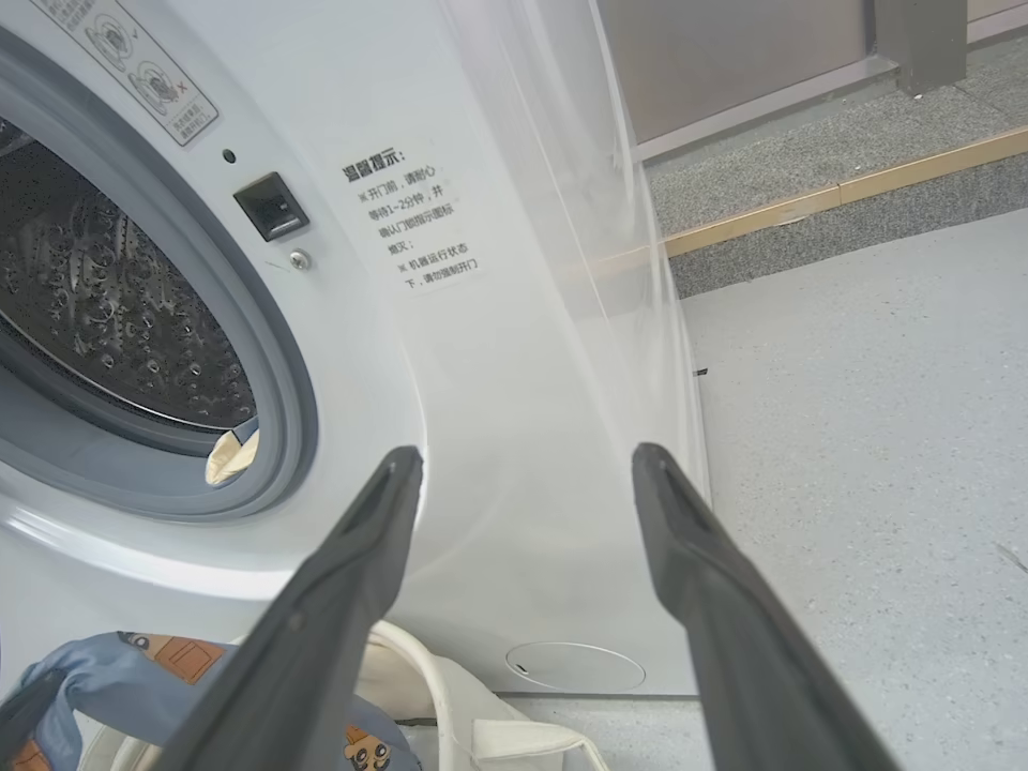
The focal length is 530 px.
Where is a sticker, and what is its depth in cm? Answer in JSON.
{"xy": [404, 191], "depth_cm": 17.3}
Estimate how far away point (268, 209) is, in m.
0.206
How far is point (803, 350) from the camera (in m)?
0.691
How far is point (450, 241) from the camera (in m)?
0.183
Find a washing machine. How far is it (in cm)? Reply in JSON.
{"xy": [275, 212], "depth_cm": 20.6}
